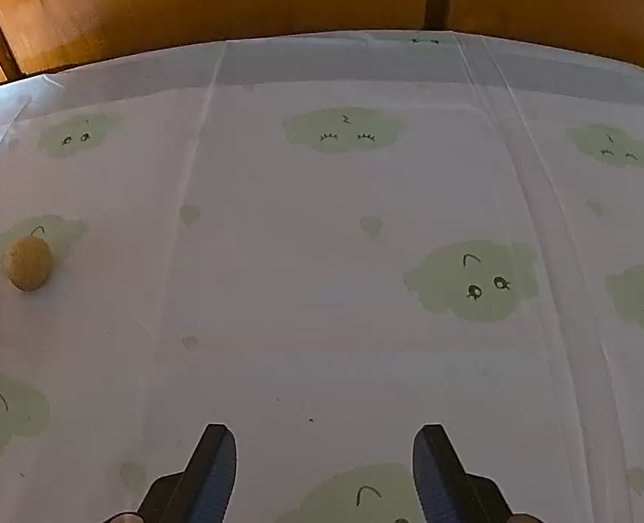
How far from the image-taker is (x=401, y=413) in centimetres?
17.4

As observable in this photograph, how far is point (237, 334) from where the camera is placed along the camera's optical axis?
0.640 feet

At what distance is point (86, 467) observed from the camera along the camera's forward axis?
160 millimetres

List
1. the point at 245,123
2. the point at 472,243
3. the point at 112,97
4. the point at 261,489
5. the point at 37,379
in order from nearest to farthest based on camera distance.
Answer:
the point at 261,489
the point at 37,379
the point at 472,243
the point at 245,123
the point at 112,97

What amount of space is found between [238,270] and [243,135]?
0.096 m

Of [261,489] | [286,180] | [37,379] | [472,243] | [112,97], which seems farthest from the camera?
[112,97]

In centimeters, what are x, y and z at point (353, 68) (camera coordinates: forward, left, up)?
(30.7, -2.2, 13.6)

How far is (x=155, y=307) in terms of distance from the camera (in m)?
0.203

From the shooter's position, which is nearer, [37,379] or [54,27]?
[37,379]

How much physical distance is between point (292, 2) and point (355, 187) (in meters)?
0.191

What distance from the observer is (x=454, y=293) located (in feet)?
0.674

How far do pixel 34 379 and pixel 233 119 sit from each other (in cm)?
18.7

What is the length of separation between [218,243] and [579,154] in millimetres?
226

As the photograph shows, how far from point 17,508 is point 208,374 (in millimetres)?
107

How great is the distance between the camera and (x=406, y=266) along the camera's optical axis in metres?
0.214

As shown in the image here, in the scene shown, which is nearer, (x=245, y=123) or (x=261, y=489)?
(x=261, y=489)

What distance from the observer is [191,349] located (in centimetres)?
19.1

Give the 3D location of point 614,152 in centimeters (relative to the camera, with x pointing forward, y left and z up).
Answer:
(26.5, -19.5, 7.8)

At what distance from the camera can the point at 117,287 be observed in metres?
0.210

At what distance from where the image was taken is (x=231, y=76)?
30.4 centimetres

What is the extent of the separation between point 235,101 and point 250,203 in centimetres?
9.1

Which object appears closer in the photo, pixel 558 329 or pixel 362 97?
pixel 558 329

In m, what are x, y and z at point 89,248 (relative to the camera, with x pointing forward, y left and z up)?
(0.224, 0.122, 0.009)
